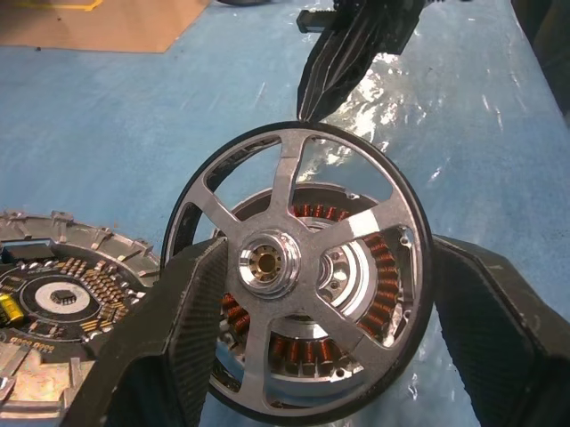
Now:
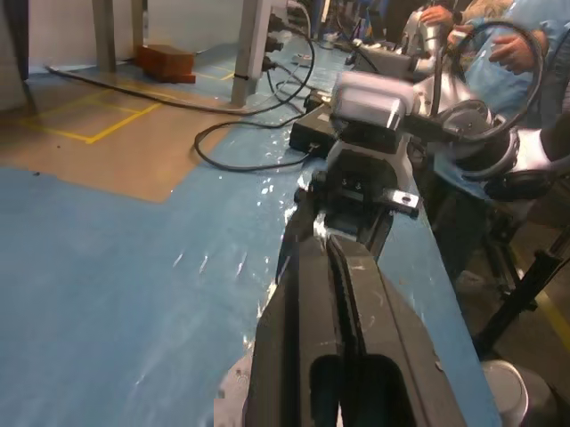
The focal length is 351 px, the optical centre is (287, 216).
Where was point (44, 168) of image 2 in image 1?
[44, 42]
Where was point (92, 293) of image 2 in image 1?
[98, 145]
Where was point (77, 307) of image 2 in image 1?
[84, 159]
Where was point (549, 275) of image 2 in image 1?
out of view
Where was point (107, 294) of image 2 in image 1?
[113, 144]
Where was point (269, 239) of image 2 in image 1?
[292, 66]
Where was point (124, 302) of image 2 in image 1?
[130, 149]
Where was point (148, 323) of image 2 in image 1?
[155, 164]
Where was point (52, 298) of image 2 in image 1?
[61, 155]
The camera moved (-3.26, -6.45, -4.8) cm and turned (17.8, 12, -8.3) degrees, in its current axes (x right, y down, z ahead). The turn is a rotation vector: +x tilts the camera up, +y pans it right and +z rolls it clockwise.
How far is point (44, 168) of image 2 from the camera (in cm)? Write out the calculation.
Same point in image 1: (44, 42)
Lens distortion: too large to triangulate
Estimated depth ≈ 42.7 cm
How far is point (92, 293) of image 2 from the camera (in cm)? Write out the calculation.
Same point in image 1: (98, 145)
Lens distortion: small
Corrected for the turn = (98, 145) rotated by (-17.8, -12, 8.3) degrees = (3, 217)
Parallax in x = 3 - 92 = -89 px
Pixels from centre = 3 - 287 = -284 px
Depth = (focal length × move right - pixels from centre × move ahead) / parallax = (351 × (-3.26) - (-284) × (-4.8)) / (-89) = (-1144.26 - 1363.2) / (-89) = -2507.46 / (-89) = 28.2 cm
